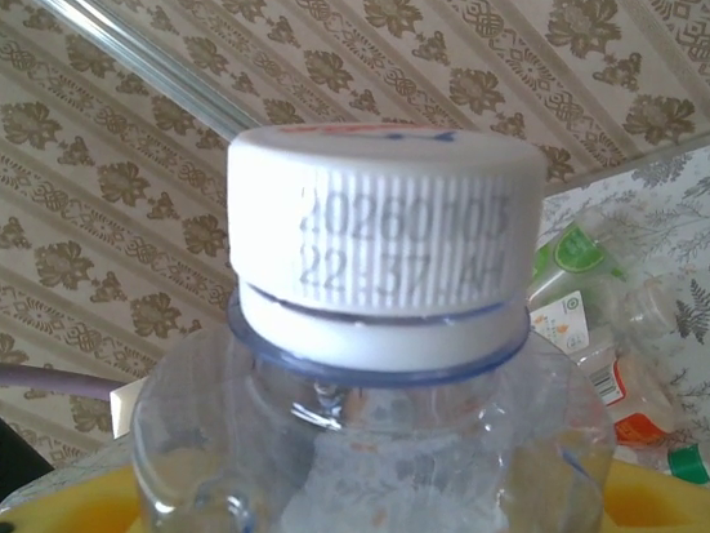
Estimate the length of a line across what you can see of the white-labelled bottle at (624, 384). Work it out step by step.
Real size: about 9.0 cm
Endpoints: (595, 331), (656, 440)
Size in the image = sqrt((656 - 595)^2 + (440 - 331)^2) = 125 px
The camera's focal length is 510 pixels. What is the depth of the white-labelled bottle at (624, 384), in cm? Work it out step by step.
Distance from the camera = focal length * real size / size in the image = 510 * 9.0 / 125 = 36.7 cm
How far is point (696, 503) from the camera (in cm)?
6.5
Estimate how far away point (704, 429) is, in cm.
34.8
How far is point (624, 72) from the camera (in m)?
0.491
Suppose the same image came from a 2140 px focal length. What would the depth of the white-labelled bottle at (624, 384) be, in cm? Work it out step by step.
Distance from the camera = focal length * real size / size in the image = 2140 * 9.0 / 125 = 154.1 cm
